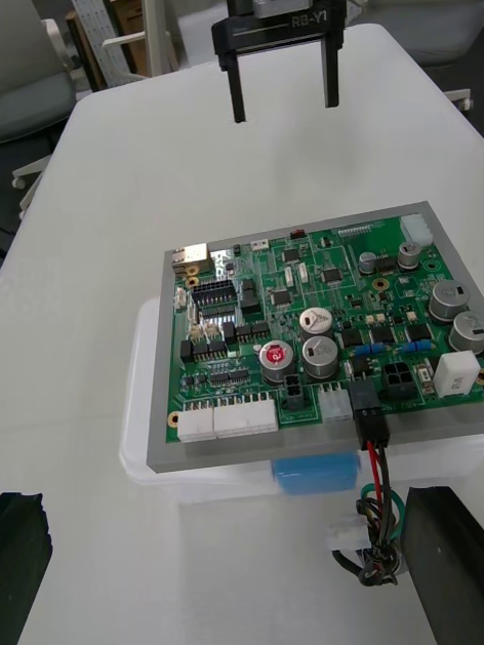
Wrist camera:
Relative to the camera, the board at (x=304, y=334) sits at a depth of 22 cm.
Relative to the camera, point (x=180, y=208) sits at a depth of 60 cm.
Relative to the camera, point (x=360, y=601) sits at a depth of 27 cm.
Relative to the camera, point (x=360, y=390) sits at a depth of 19 cm.
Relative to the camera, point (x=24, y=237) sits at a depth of 65 cm.
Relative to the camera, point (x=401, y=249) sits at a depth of 24 cm.
